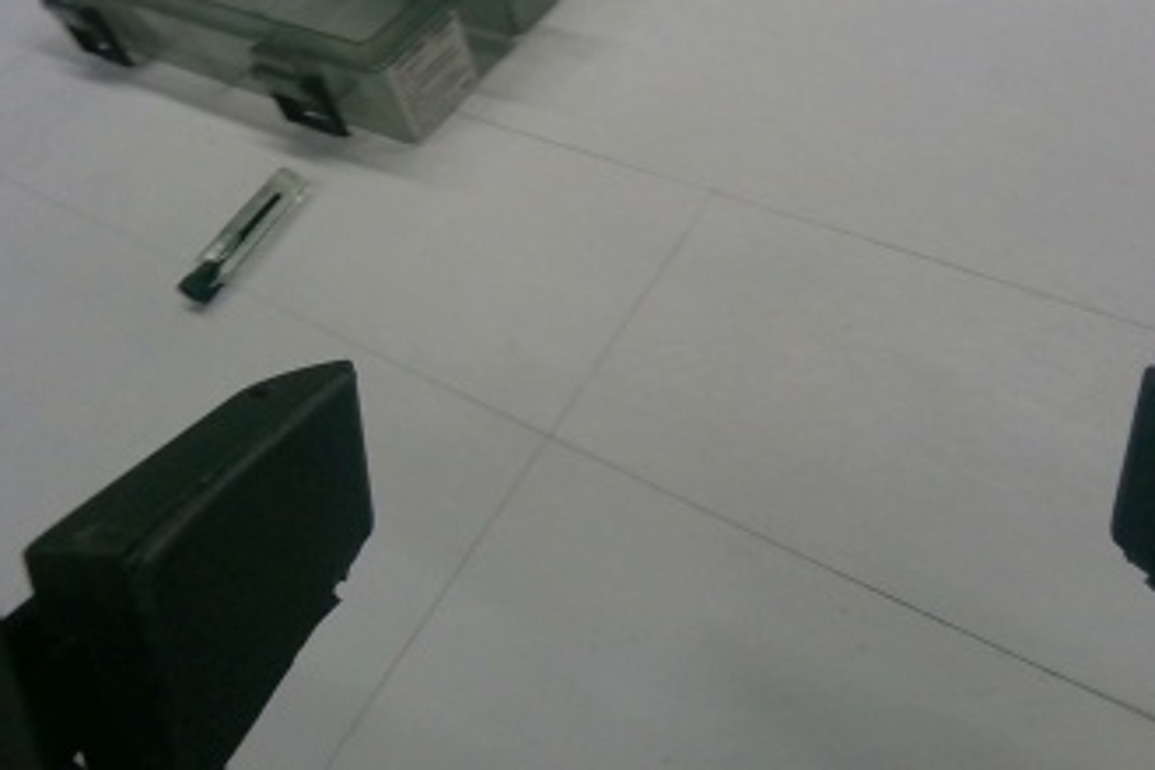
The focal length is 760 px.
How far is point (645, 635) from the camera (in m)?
0.166
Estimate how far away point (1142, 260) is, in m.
0.208
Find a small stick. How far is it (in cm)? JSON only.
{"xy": [246, 236], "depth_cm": 23.8}
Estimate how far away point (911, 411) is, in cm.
18.9
